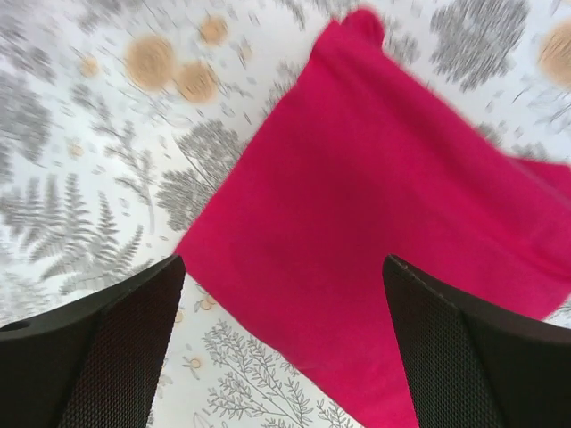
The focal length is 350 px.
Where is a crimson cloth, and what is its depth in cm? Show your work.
Location: (361, 169)
Edges: (288, 360), (472, 129)
Span in pixels = sqrt((472 - 288)^2 + (360 - 129)^2) = 295 px
Actual span: about 20.4 cm
Depth = focal length * actual span / span in pixels = 350 * 20.4 / 295 = 24.2 cm
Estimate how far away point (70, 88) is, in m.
0.277
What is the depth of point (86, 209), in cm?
28.7
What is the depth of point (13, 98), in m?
0.287
